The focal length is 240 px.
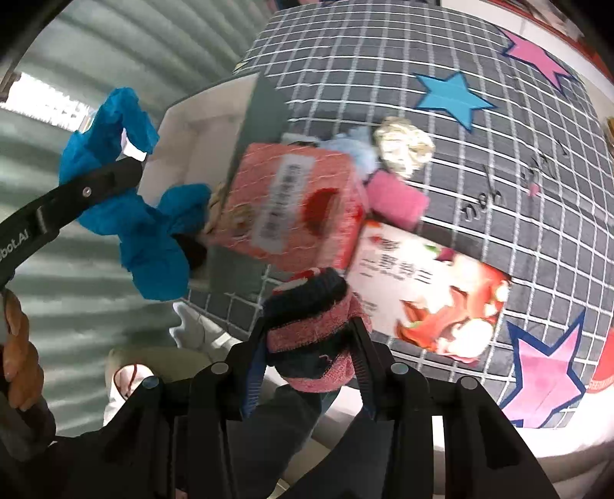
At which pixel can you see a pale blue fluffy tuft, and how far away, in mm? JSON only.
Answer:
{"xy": [355, 148], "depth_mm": 240}

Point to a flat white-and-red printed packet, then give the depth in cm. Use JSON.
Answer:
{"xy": [430, 296], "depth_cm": 17.8}

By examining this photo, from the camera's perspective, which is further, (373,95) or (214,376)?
(373,95)

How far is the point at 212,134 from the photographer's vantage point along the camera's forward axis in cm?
35.9

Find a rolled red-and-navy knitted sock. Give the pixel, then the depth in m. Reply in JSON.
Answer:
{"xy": [311, 326], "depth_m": 0.094}

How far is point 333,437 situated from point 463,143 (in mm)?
963

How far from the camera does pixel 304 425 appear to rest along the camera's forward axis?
0.38 m

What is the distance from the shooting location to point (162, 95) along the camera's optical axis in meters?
0.59

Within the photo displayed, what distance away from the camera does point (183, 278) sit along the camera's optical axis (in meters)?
0.14

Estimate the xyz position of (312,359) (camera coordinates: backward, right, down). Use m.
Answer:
(-0.096, 0.001, 0.042)

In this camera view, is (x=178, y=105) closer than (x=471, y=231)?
No

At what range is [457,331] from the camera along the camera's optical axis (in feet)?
0.55

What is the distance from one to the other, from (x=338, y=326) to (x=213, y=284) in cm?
15.8

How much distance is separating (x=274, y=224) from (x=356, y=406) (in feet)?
2.65

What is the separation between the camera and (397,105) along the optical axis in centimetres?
25.9

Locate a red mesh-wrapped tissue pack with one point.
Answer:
(296, 207)

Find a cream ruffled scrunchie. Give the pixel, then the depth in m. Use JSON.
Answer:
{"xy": [403, 148], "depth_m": 0.203}

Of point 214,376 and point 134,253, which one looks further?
point 134,253

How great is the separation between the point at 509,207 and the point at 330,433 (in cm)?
90.5

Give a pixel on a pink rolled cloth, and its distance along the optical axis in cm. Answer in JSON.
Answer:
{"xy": [397, 198], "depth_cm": 23.4}

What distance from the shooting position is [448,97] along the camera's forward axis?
234 mm

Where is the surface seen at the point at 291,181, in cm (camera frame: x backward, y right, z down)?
(-13.6, -1.1, -4.8)

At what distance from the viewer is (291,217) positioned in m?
0.13
